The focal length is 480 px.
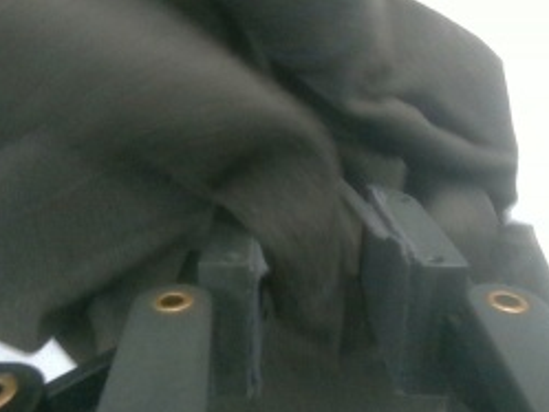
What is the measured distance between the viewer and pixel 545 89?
255 millimetres

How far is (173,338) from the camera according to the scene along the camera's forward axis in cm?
6.3

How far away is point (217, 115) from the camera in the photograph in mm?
90

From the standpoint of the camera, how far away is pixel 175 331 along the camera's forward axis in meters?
0.064

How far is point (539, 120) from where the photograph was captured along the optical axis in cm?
24.4

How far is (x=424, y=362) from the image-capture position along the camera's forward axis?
7.4cm

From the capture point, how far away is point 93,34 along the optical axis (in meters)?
0.089

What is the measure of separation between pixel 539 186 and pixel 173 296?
8.10 inches

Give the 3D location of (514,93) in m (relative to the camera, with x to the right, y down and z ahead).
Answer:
(0.128, -0.060, 0.254)

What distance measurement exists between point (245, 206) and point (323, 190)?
16 mm

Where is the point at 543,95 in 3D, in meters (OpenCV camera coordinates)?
(0.143, -0.059, 0.253)

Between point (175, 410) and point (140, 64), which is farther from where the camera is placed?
point (140, 64)

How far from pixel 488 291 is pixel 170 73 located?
0.217 feet

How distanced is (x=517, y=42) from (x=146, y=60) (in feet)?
0.845

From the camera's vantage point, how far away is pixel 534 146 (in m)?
0.235

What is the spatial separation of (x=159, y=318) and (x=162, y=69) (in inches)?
1.88

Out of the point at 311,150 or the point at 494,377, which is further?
the point at 311,150

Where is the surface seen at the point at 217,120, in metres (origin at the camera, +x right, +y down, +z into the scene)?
(-0.011, -0.016, 0.090)

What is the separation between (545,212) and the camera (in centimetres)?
21.5

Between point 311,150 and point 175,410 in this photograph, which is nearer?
point 175,410

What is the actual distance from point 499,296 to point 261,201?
4.4 cm
